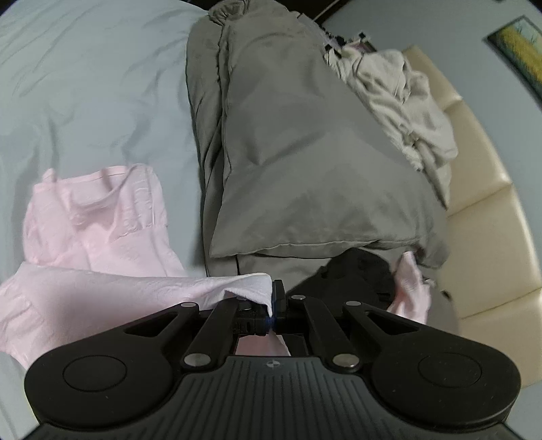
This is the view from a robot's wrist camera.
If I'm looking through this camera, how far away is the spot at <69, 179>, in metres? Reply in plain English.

The spot at <69, 179> sits 0.221 m from the camera.

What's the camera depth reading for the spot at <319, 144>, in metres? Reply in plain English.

The spot at <319, 144> lies at roughly 0.285 m from the camera.

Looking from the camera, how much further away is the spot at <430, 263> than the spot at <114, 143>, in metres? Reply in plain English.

The camera's distance to the spot at <430, 263> is greater than its distance to the spot at <114, 143> by 0.417 m.

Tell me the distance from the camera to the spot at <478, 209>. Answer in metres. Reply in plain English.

From the lens, the spot at <478, 209> is about 0.795 m away.

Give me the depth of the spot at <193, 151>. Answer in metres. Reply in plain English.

The spot at <193, 151> has a depth from the camera of 0.367 m.

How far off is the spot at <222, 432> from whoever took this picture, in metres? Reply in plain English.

The z-distance from the camera to the spot at <222, 432> is 0.037 m.

